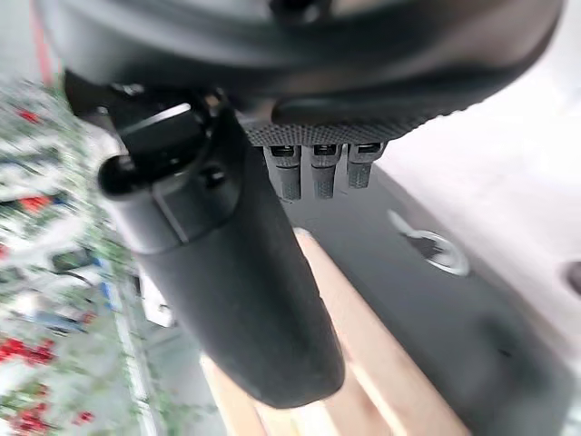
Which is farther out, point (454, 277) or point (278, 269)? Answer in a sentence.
Point (454, 277) is deeper.
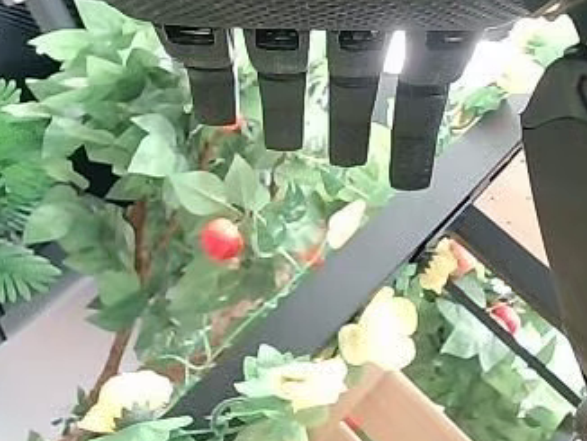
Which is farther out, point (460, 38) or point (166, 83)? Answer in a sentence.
Point (166, 83) is deeper.
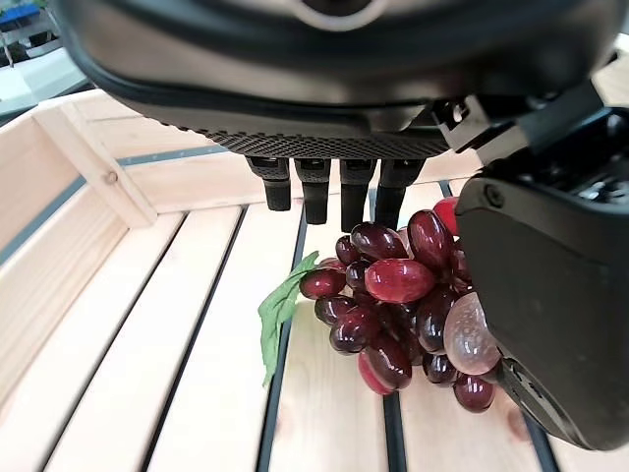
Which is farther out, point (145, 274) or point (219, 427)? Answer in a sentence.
Point (145, 274) is deeper.
